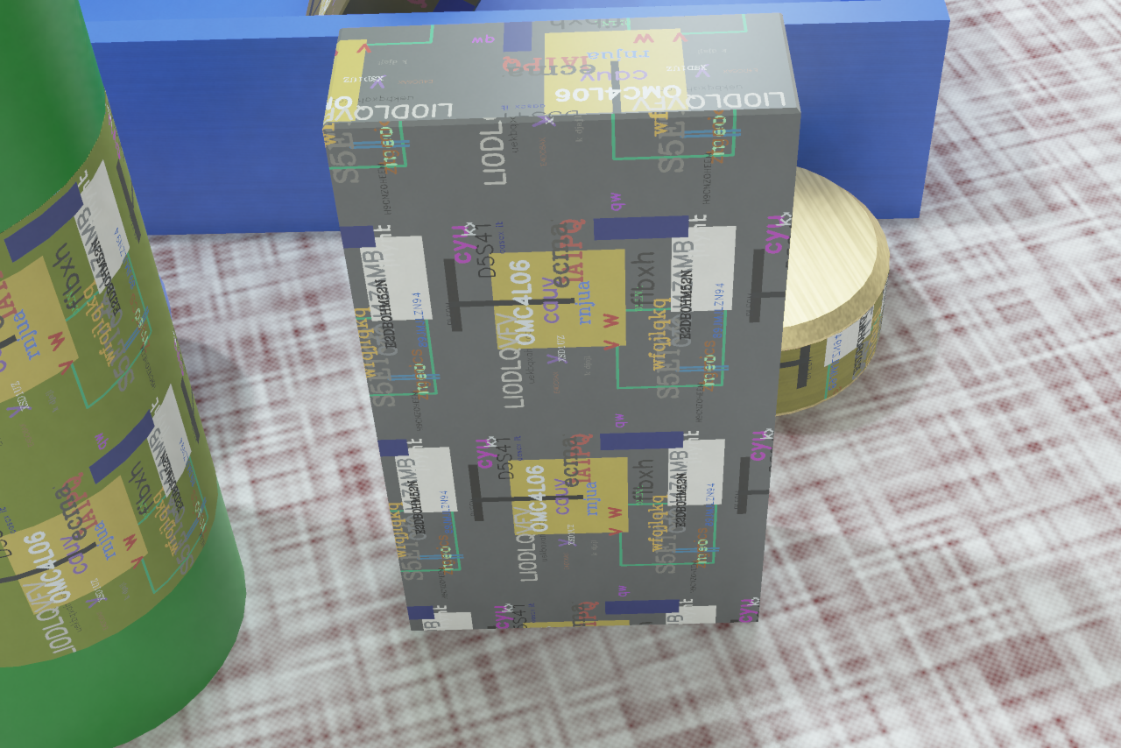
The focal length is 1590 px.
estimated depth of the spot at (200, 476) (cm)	37.4
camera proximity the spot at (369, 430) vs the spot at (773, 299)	spot at (773, 299)
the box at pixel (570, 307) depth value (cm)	32.9
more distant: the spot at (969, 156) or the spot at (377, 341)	spot at (969, 156)
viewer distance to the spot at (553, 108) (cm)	29.7
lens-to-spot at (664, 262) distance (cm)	32.0
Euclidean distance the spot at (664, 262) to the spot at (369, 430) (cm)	16.5
